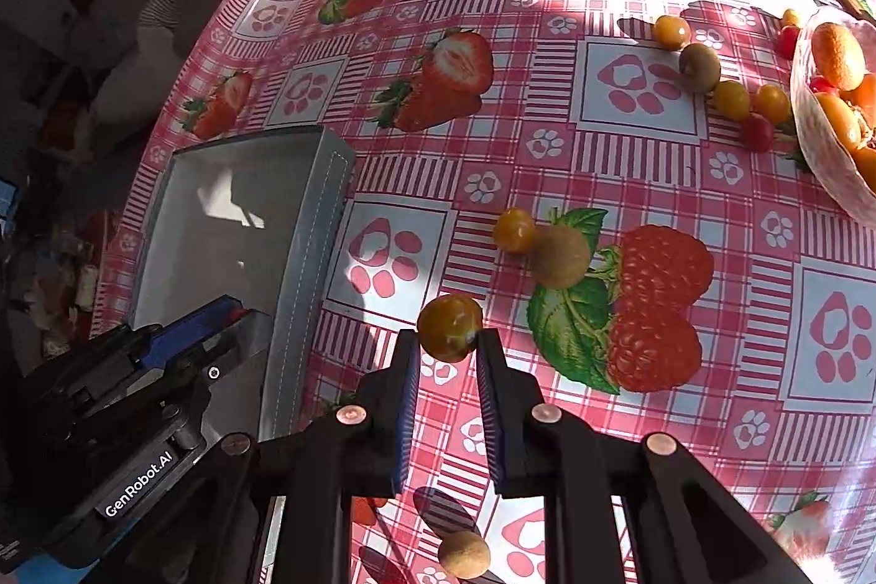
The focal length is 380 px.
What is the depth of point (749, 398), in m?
0.12
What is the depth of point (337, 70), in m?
0.28
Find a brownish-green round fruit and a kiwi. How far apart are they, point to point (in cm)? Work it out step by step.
Brownish-green round fruit: pixel (560, 257), depth ≈ 15.3 cm
Kiwi: pixel (698, 60), depth ≈ 14.9 cm
Gap in the image plane ≈ 13.0 cm
Depth gap = 15.3 − 14.9 = 0.4 cm
Distance = √(gap in the image plane² + depth gap²) = √(13.0² + 0.4²) = 13.0 cm
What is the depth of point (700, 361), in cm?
13.6
